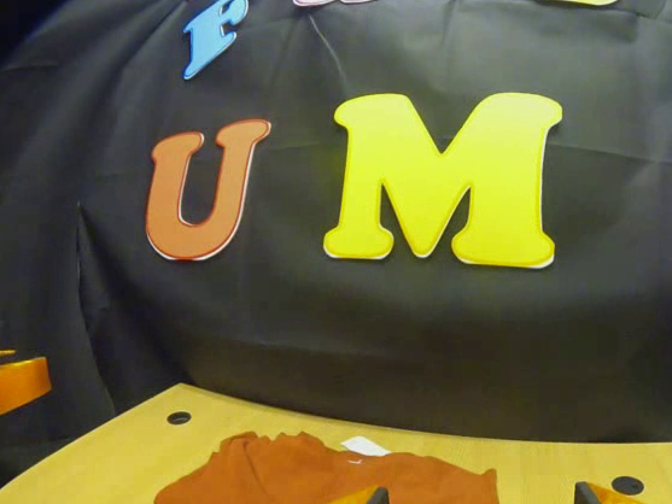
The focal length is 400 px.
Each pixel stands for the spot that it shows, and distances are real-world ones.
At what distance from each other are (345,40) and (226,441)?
2.563ft

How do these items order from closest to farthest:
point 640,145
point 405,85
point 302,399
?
1. point 640,145
2. point 405,85
3. point 302,399

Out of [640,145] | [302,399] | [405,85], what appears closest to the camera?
[640,145]

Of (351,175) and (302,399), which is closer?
(351,175)

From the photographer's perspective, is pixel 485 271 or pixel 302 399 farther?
pixel 302 399

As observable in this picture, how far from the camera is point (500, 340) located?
50.1cm

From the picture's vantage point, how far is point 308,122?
2.014ft

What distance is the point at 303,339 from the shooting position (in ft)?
2.072

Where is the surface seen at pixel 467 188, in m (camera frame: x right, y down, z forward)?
(0.174, -0.102, 0.510)

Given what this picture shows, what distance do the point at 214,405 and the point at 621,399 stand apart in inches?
30.45

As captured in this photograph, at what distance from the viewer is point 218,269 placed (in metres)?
0.687

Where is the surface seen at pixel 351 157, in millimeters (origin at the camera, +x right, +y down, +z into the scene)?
(15, -162, 580)

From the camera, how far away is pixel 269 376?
0.703 meters

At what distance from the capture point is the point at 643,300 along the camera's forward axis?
403 millimetres

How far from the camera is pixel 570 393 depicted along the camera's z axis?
47.3 centimetres

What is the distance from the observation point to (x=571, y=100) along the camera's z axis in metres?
0.454

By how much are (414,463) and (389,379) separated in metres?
0.163

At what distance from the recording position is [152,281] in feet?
2.489

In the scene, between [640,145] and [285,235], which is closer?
[640,145]

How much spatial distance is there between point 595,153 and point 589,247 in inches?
6.13

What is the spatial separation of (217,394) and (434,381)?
500 mm

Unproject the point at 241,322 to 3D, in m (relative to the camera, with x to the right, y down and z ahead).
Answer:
(-0.174, 0.132, 0.680)

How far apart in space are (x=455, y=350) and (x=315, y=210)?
32.2 cm
